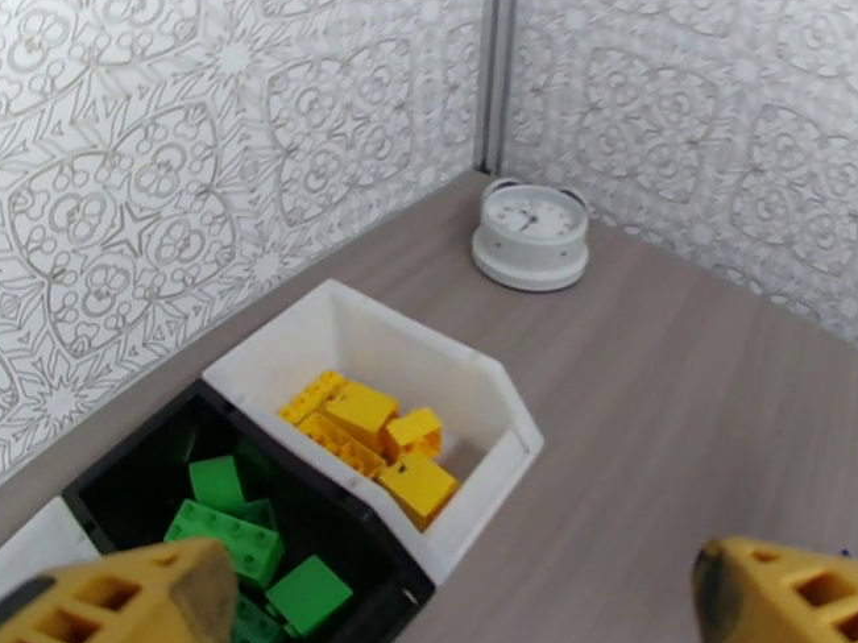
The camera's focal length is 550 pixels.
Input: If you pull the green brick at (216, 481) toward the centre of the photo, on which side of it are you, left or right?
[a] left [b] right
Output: b
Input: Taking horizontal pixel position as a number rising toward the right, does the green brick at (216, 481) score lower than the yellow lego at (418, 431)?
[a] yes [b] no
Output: a
